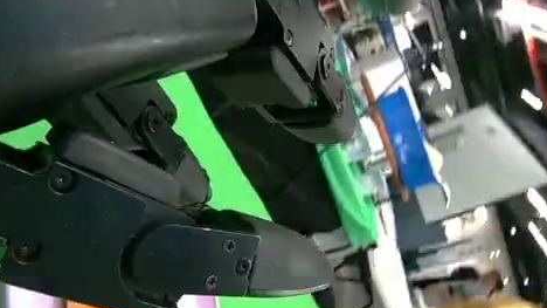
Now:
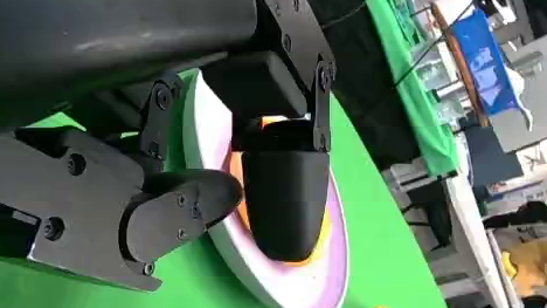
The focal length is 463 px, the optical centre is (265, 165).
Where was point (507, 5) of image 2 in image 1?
[444, 71]
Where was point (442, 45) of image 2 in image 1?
[366, 119]
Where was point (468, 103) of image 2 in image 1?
[391, 174]
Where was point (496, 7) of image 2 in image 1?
[434, 72]
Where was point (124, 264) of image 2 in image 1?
out of view
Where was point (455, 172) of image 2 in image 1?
[375, 244]
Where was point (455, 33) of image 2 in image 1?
[380, 108]
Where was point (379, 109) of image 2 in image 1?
[302, 178]
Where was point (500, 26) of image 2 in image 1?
[437, 91]
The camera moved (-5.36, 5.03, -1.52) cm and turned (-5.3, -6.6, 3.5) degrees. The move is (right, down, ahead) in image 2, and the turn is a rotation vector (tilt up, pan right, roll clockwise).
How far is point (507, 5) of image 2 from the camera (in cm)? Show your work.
Same point in image 1: (444, 71)
Lens distortion: small
Without the rotation = (444, 71) rotated by (5.3, 6.6, -3.5) degrees = (506, 6)
Shift in x = 506 - 507 = -1 px, too small to triangulate
Depth ≈ 560.0 cm
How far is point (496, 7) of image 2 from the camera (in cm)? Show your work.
Same point in image 1: (434, 72)
Lens distortion: small
Without the rotation = (434, 72) rotated by (5.3, 6.6, -3.5) degrees = (495, 8)
Shift in x = 495 - 496 = -1 px, too small to triangulate
Depth ≈ 564.6 cm
